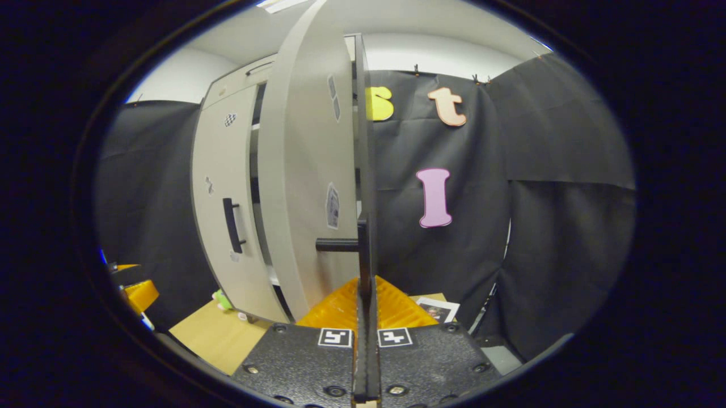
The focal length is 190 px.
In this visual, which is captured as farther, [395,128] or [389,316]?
[395,128]

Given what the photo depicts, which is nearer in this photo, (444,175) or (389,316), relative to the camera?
(389,316)

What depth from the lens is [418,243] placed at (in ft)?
1.332

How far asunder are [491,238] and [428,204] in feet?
0.720

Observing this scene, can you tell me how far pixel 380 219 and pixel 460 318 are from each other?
0.538 meters

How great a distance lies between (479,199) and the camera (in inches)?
14.50

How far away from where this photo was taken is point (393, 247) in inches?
16.22

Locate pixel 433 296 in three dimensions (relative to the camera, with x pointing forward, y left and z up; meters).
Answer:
(0.383, -0.173, -0.252)

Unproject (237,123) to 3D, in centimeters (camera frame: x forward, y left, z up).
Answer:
(14.4, 14.2, 10.7)

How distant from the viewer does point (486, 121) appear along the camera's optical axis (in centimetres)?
31.7

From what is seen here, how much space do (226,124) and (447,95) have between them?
441mm

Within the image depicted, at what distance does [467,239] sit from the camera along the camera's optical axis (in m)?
0.396

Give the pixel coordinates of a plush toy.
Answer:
(223, 298)

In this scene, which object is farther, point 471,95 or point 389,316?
point 471,95

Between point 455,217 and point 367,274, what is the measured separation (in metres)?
0.345

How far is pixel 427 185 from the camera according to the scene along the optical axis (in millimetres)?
369

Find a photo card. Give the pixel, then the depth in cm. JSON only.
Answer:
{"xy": [437, 310], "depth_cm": 25.9}

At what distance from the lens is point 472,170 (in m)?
0.355

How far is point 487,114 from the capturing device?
31.1 centimetres
